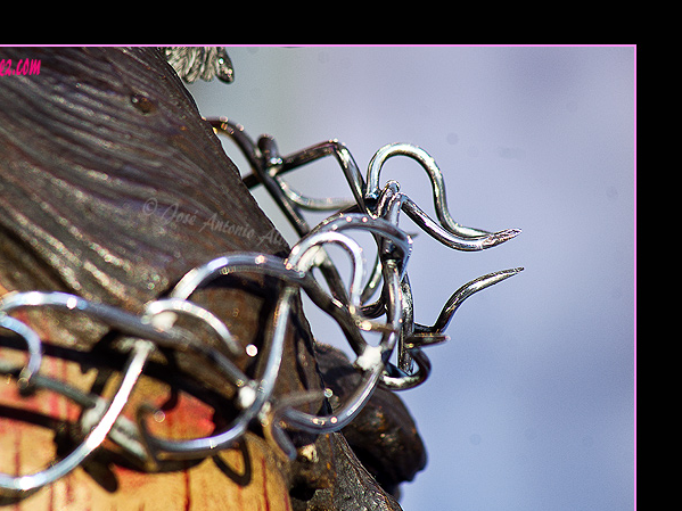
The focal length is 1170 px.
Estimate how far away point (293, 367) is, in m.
0.255
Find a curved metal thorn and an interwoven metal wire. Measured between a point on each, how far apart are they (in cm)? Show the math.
Curved metal thorn: pixel (467, 294), depth ≈ 29.9 cm
Interwoven metal wire: pixel (189, 323), depth ≈ 23.7 cm
Gap in the image plane ≈ 6.8 cm
Depth gap = 29.9 − 23.7 = 6.2 cm
Straight-line distance = √(gap in the image plane² + depth gap²) = √(6.8² + 6.2²) = 9.2 cm
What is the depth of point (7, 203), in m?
0.234
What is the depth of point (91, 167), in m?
0.244
